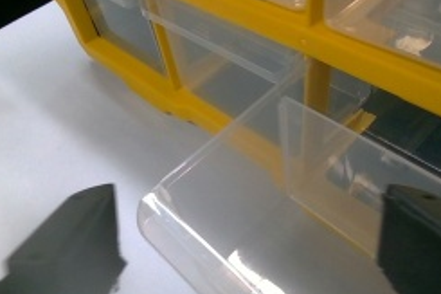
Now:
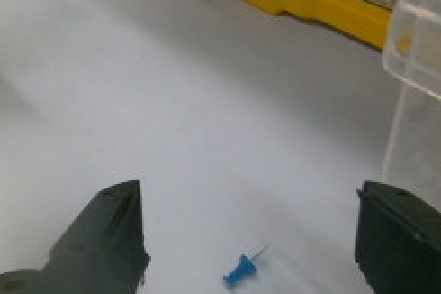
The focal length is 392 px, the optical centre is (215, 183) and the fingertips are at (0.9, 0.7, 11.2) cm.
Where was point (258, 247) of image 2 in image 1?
out of view
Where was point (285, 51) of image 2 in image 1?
[169, 147]
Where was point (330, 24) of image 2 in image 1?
[201, 128]
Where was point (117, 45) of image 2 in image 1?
[39, 138]
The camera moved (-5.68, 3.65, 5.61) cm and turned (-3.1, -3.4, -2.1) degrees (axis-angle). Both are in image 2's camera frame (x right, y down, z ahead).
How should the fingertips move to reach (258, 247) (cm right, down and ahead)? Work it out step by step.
Match in image 1: out of view, so can't triangulate
Depth by eye ≈ 16.8 cm
Right of the camera = (x - centre x) × depth / focal length = (258 - 215) × 16.8 / 392 = 1.8 cm
Down from the camera = (y - centre y) × depth / focal length = (247 - 183) × 16.8 / 392 = 2.7 cm
From the fingertips = (right, down, depth) - fingertips = (1.8, 2.7, 16.8) - (0.9, 0.7, 11.2) = (0.9, 2.0, 5.6) cm
Between the fingers? no
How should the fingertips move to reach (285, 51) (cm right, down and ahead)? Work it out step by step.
Match in image 1: (169, 147)
Lens distortion: small
With the camera's turn undone = (169, 147) rotated by (3.1, 3.4, 2.1) degrees = (194, 124)
Shift in x = 194 - 285 = -91 px
Pixels from centre = 194 - 215 = -21 px
Depth = (focal length × move right - pixels from centre × move ahead) / shift = (392 × (-5.68) - (-21) × 5.61) / (-91) = (-2226.56 - (-117.81)) / (-91) = -2108.75 / (-91) = 23.2 cm
Right of the camera = (x - centre x) × depth / focal length = (285 - 215) × 23.2 / 392 = 4.1 cm
Down from the camera = (y - centre y) × depth / focal length = (51 - 183) × 23.2 / 392 = -7.8 cm
From the fingertips = (right, down, depth) - fingertips = (4.1, -7.8, 23.2) - (0.9, 0.7, 11.2) = (3.2, -8.5, 12.0) cm
Between the fingers? no
